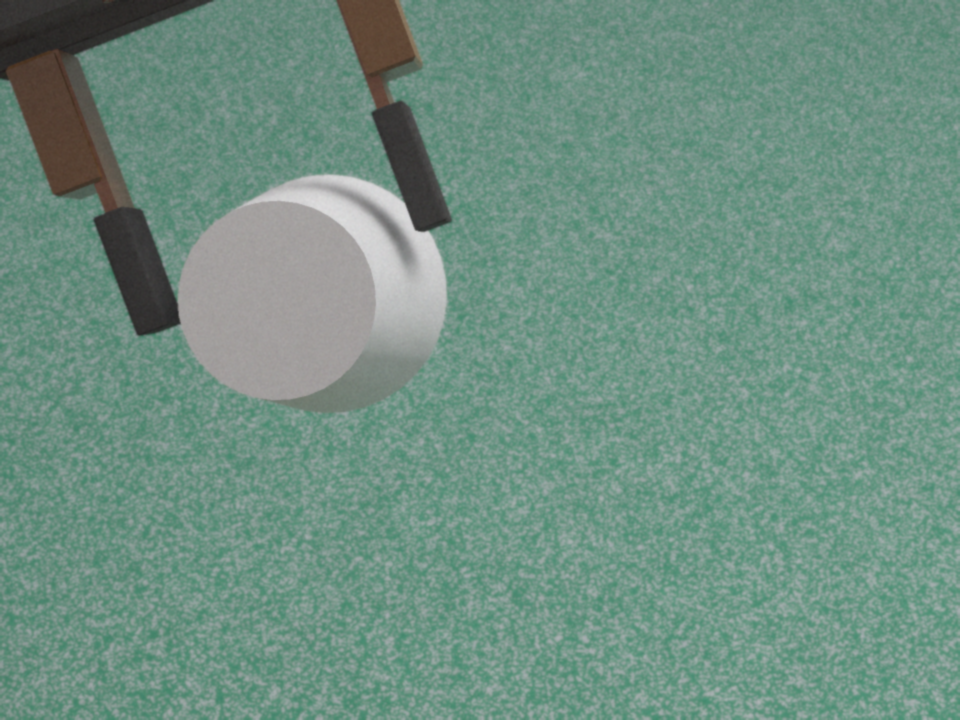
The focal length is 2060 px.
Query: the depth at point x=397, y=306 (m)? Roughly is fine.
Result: 0.5 metres.
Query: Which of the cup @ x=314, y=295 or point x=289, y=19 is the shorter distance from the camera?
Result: The cup @ x=314, y=295.
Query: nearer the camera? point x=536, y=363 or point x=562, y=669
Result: Point x=562, y=669.
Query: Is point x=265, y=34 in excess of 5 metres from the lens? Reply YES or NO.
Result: NO.
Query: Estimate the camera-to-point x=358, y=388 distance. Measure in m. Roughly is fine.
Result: 0.6 metres.
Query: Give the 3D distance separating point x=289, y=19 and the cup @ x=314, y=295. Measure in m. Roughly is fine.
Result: 2.4 metres.
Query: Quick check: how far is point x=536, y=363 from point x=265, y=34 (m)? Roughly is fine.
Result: 0.8 metres.
